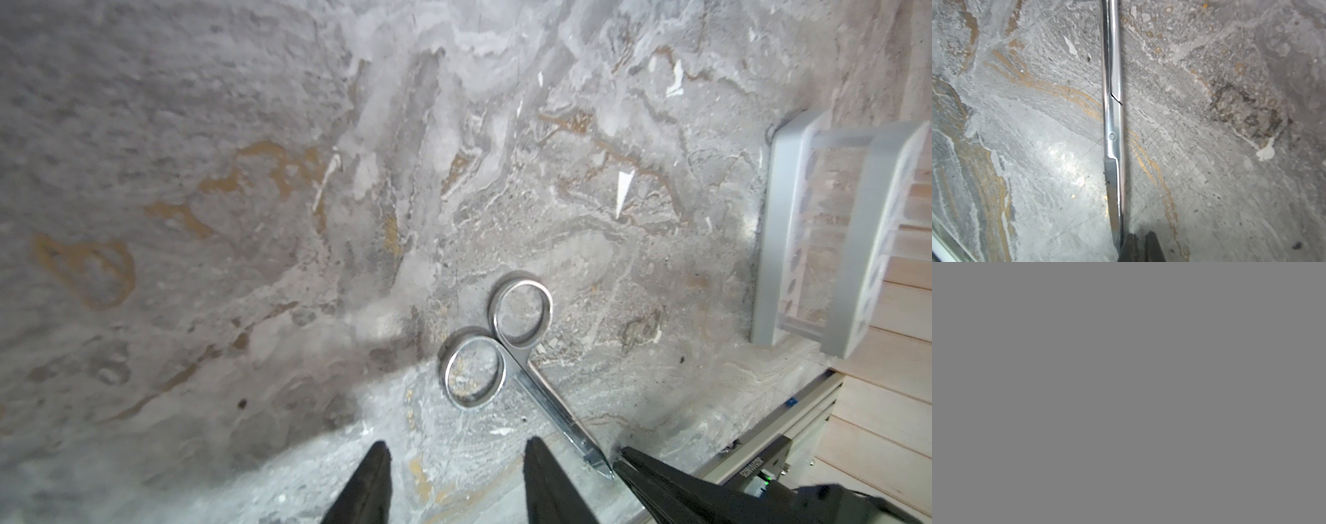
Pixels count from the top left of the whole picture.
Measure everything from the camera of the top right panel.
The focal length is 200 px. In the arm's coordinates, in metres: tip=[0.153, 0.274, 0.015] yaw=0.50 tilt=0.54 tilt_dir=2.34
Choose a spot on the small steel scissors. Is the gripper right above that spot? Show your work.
Small steel scissors: at (1113, 112)
Where the gripper would land: (1138, 243)
Offset right in the picture: about -0.013 m
Offset up in the picture: about 0.060 m
Picture right, in the arm's axes = (cos(yaw), sin(yaw)) = (cos(0.50), sin(0.50)) = (0.878, 0.479)
Picture up, in the arm's axes = (-sin(yaw), cos(yaw)) = (-0.479, 0.878)
Move = offset right * picture right + offset up * picture up = -0.013 * (0.878, 0.479) + 0.060 * (-0.479, 0.878) = (-0.040, 0.046) m
Goal = tip + move = (0.153, 0.274) + (-0.040, 0.046) = (0.113, 0.320) m
Length of the move = sqrt((-0.040)^2 + 0.046^2) = 0.061 m
Lined up (within 0.02 m)? 0.061 >= 0.02, so no
